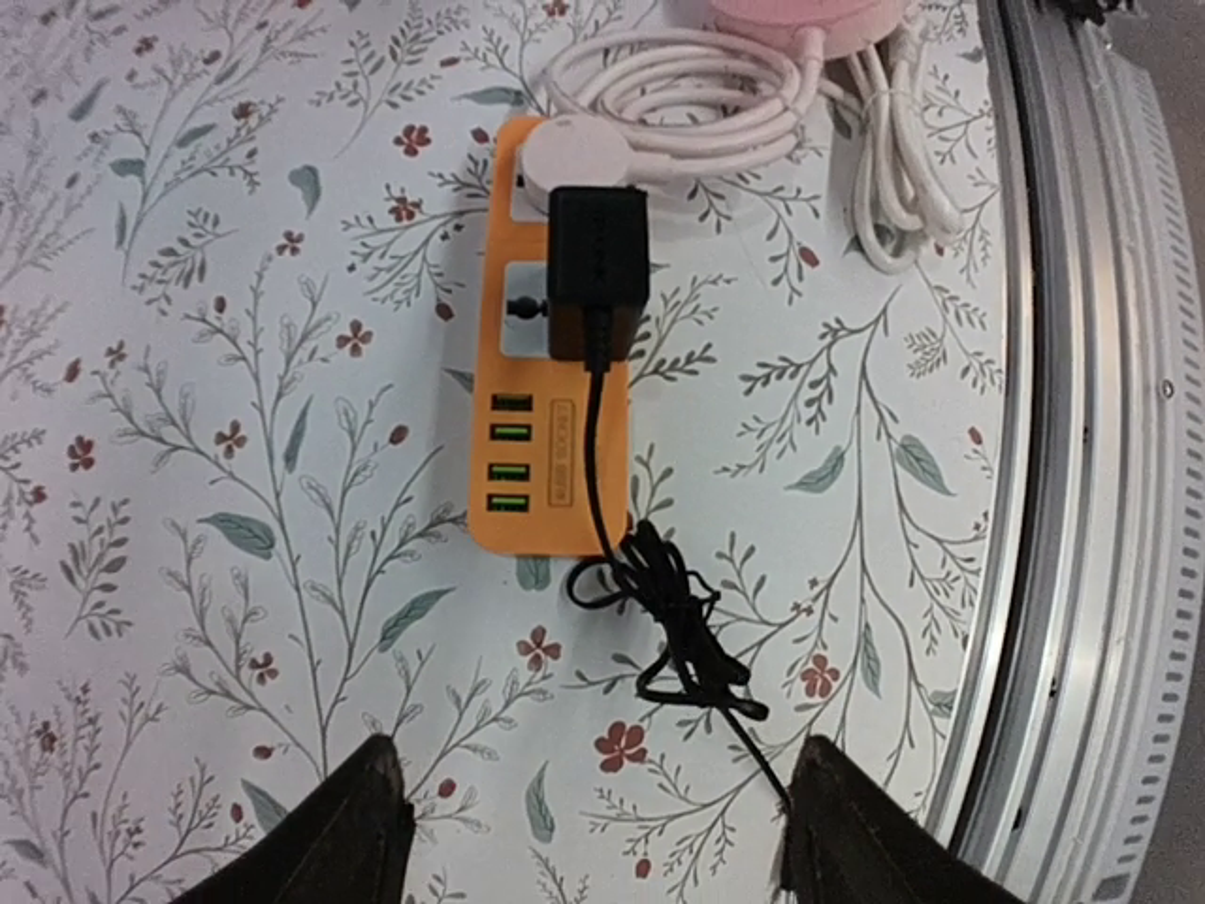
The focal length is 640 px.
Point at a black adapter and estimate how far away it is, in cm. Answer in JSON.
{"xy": [599, 268], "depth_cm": 15.6}
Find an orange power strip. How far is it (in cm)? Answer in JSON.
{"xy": [530, 507], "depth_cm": 19.3}
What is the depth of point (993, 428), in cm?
24.3
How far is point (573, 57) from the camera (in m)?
0.26
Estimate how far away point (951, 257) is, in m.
0.26
